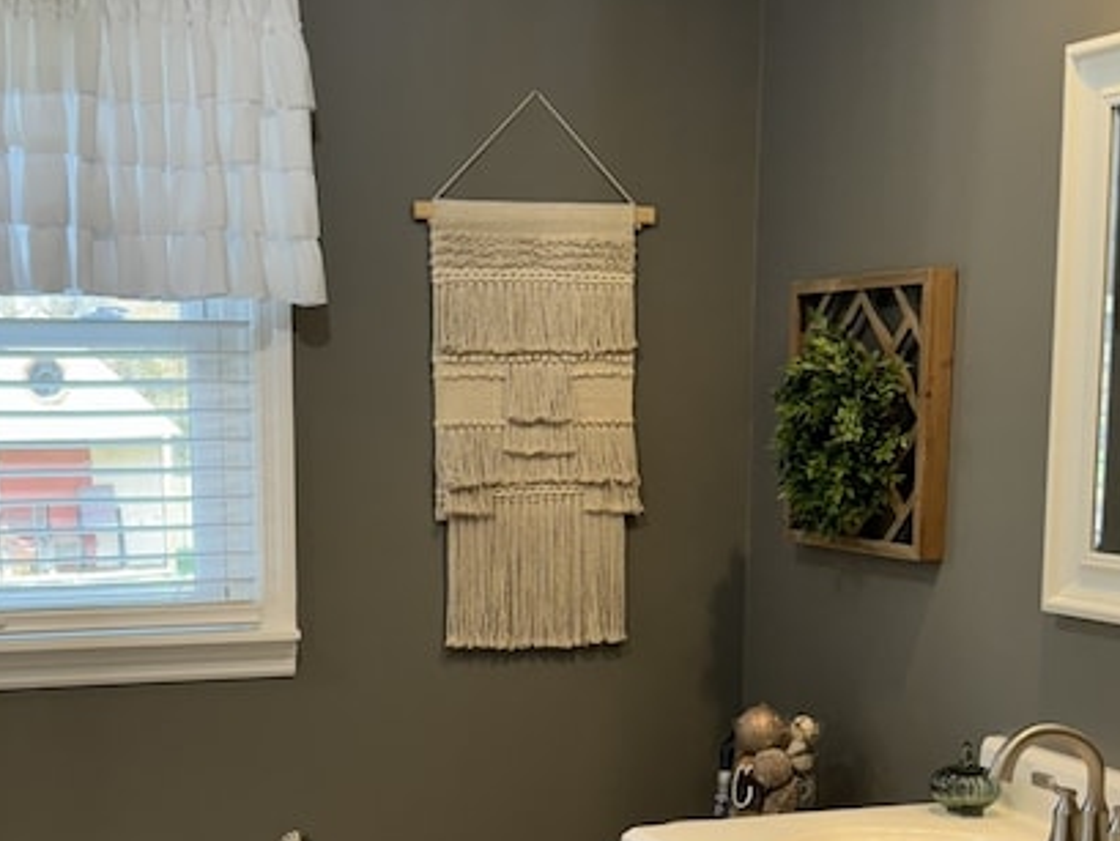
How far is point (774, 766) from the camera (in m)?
3.166
